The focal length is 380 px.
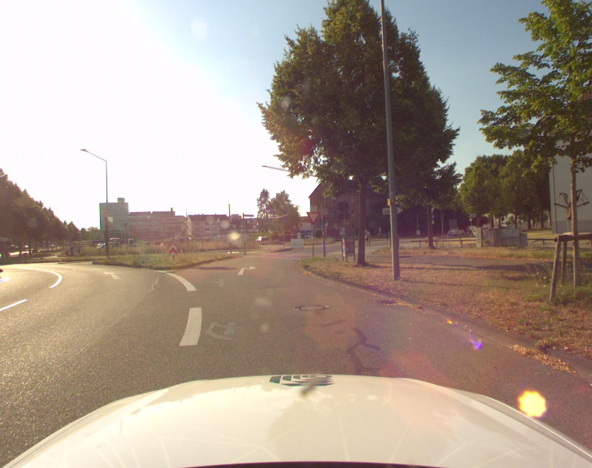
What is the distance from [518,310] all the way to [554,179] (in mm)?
43909

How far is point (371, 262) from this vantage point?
18.4m

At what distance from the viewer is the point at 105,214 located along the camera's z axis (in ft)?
94.5

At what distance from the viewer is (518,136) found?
7.11 meters

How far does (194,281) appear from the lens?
45.4 feet

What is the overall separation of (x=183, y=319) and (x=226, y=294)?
3016mm

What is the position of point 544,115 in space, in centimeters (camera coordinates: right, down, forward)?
(436, -205, 669)

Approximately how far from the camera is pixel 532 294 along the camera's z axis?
7.11 metres

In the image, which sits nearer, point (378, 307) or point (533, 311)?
point (533, 311)

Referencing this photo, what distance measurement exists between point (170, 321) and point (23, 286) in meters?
10.3

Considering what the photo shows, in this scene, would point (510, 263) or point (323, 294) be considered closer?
point (323, 294)

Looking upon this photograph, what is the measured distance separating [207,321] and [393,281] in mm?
5804

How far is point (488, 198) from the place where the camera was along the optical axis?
56723 mm

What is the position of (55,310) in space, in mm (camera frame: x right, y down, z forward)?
(-5329, 1674, 8465)

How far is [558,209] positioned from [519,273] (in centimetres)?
3834

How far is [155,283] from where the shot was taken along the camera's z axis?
13.7 m

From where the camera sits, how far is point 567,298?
671 centimetres

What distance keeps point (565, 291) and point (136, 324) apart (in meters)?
7.75

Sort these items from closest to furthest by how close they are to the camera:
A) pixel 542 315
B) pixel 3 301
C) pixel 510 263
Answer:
pixel 542 315 → pixel 3 301 → pixel 510 263

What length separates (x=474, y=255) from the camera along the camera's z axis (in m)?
18.7

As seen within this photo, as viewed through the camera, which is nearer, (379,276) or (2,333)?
(2,333)

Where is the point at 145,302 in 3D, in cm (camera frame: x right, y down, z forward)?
(-375, 169, 952)

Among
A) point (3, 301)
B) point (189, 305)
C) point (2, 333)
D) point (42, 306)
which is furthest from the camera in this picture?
point (3, 301)
